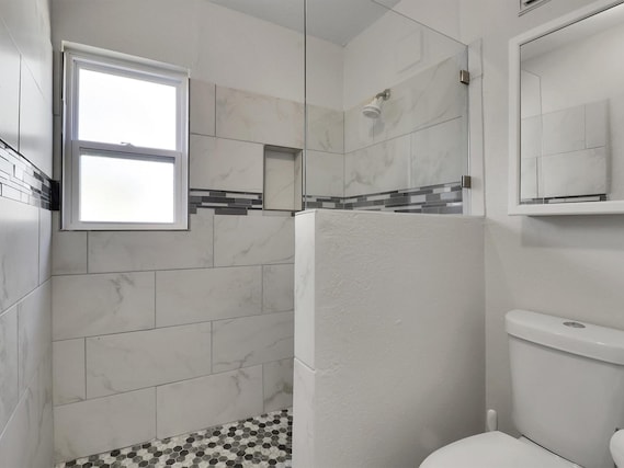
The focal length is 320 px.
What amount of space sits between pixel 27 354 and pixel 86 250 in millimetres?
670

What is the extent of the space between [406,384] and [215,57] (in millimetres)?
2032

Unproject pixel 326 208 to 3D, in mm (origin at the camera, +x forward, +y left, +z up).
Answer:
(1193, -51, 95)

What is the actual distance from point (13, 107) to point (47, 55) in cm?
79

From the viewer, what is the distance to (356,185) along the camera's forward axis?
61.8 inches

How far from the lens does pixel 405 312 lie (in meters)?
1.26

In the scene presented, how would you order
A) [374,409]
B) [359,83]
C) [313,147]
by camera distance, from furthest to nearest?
[359,83] > [313,147] > [374,409]

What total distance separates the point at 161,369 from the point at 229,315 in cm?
46

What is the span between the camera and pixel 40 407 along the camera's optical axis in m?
1.17

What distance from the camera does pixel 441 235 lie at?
1.40m

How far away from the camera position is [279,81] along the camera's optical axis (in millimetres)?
2105

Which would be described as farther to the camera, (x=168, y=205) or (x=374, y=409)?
(x=168, y=205)

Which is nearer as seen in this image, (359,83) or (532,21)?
(532,21)

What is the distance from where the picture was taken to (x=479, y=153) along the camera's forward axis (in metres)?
1.58

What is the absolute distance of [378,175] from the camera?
1.65m

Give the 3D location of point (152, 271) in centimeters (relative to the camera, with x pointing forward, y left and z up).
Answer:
(170, 88, -21)

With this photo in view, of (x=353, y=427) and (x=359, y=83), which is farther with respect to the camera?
(x=359, y=83)

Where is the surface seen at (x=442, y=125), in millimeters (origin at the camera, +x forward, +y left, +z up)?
(1638, -658, 551)

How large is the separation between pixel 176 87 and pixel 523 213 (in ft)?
6.34

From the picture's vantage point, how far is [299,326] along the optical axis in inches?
44.5

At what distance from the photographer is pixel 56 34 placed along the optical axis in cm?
148

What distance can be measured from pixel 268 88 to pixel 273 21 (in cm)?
45

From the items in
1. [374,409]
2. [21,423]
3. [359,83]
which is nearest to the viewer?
[21,423]
